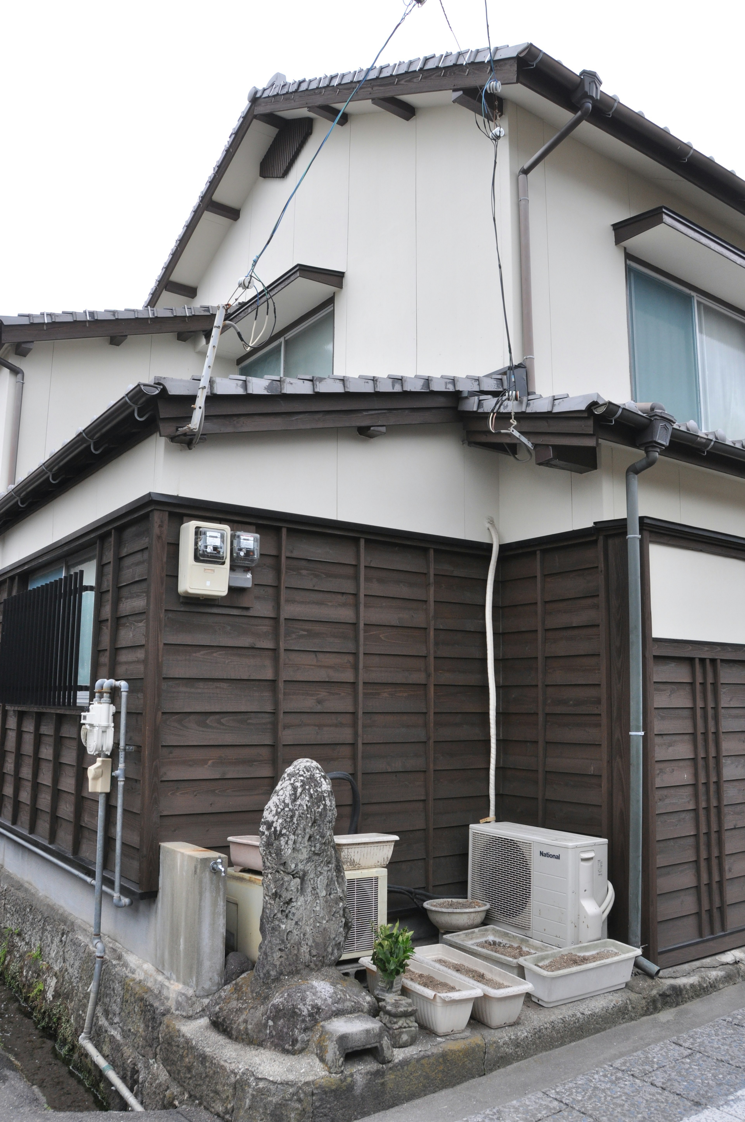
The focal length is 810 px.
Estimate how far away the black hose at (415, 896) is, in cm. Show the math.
Opposite edges: (387, 886), (436, 896)
Physical span ≈ 35.5 cm
Span in the image = √((436 − 387)² + (896 − 886)²) = 50 px
Distance = focal length × physical span / span in the image = 810 × 35.5 / 50 = 575.1 cm
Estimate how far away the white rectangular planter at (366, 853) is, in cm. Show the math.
Opposite edges: (335, 844), (399, 838)
Physical span ≈ 39.0 cm
Span in the image = √((399 − 335)² + (844 − 838)²) = 64 px
Distance = focal length × physical span / span in the image = 810 × 39.0 / 64 = 493.6 cm
